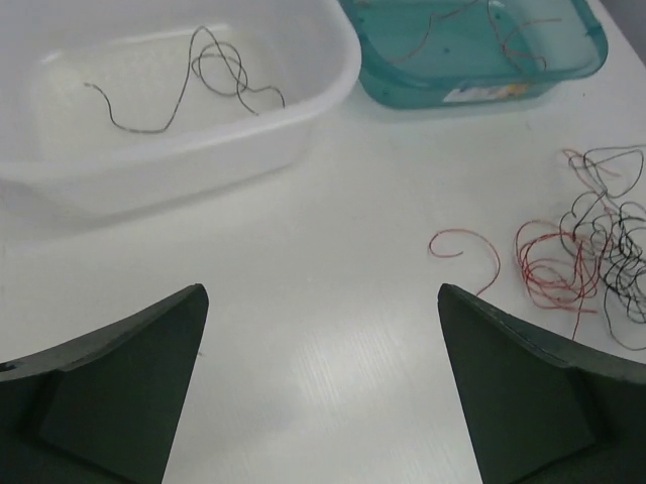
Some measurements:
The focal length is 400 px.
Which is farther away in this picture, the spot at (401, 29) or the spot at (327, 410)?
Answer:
the spot at (401, 29)
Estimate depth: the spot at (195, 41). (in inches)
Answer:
around 19.4 in
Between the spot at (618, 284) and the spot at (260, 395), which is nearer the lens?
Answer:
the spot at (260, 395)
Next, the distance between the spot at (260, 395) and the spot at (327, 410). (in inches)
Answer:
around 2.7 in
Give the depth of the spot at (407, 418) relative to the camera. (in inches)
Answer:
around 16.1 in
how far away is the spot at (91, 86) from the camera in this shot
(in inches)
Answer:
around 17.8 in
